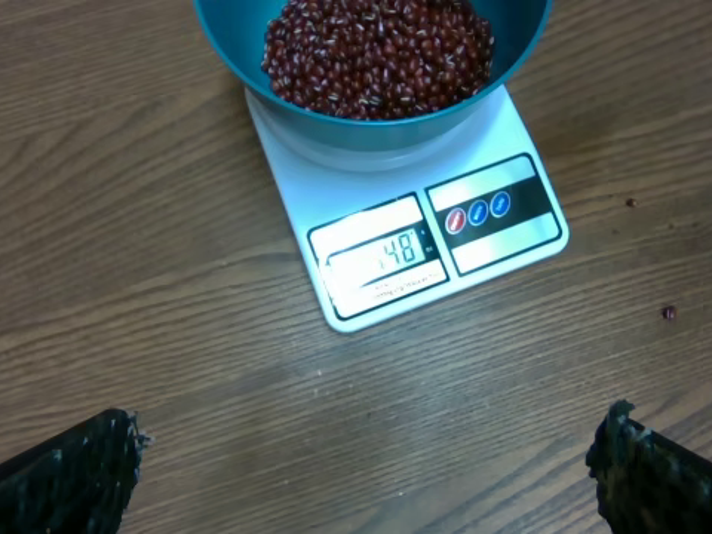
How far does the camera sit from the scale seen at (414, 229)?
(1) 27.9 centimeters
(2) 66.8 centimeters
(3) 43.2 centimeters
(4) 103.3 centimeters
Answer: (1)
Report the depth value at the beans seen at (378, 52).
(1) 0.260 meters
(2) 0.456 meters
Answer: (1)
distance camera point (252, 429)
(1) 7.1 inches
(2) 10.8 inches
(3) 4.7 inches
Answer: (2)
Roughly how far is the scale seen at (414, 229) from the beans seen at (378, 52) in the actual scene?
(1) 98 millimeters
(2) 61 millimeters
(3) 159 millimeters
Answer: (1)
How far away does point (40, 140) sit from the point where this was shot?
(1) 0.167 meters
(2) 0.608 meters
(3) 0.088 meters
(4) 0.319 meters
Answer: (4)
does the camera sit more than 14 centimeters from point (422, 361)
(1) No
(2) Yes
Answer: (2)
